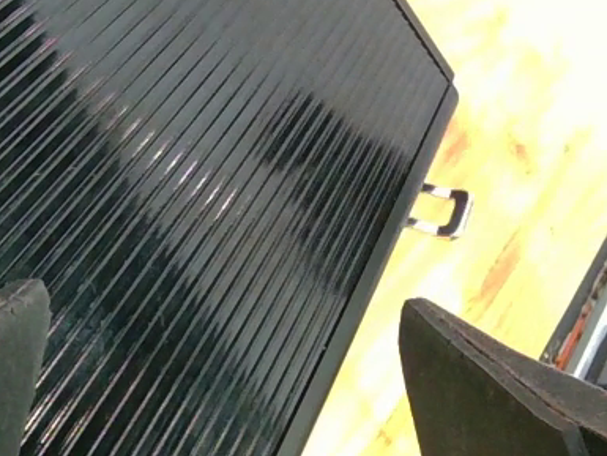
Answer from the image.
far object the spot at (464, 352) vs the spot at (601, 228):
the spot at (601, 228)
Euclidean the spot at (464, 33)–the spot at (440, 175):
0.121 metres
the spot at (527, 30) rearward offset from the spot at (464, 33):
0.083 metres
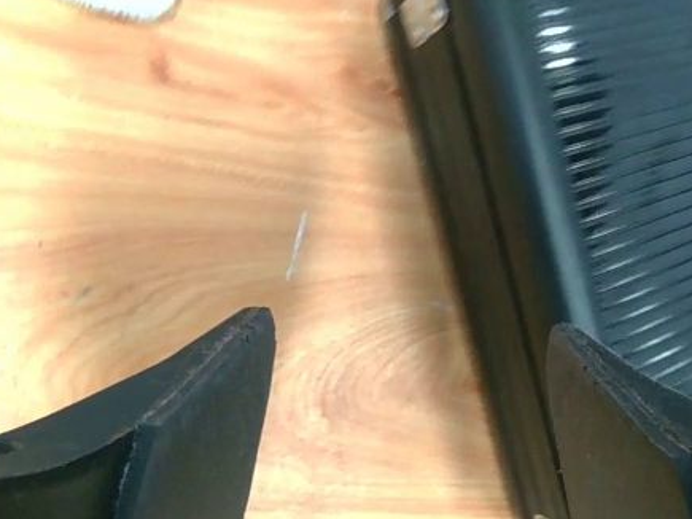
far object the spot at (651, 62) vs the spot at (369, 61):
the spot at (369, 61)
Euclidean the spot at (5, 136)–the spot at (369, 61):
0.111 metres
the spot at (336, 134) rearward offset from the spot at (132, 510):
0.146 metres
